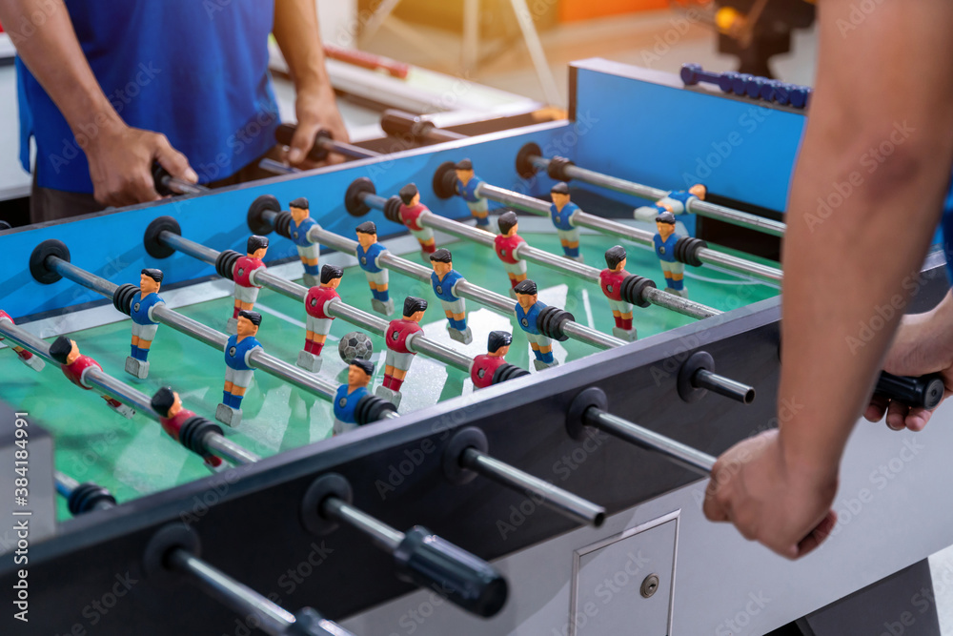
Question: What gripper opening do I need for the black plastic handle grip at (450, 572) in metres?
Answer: Something like 0.04 m.

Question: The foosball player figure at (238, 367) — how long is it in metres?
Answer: Approximately 0.11 m.

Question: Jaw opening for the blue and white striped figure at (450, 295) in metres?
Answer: I'd put it at 0.03 m.

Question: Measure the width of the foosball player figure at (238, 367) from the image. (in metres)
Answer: Approximately 0.03 m.

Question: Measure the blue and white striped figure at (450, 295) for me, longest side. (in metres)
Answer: 0.10 m, roughly.

